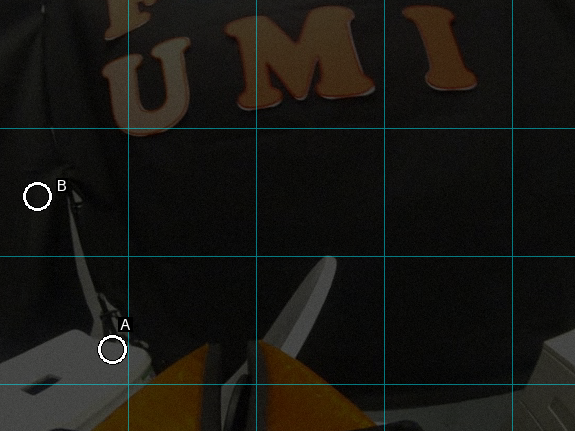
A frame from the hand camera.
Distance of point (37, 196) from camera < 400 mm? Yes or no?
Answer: No.
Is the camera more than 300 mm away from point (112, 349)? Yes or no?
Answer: Yes.
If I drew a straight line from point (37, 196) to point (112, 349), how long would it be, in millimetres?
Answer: 761 mm.
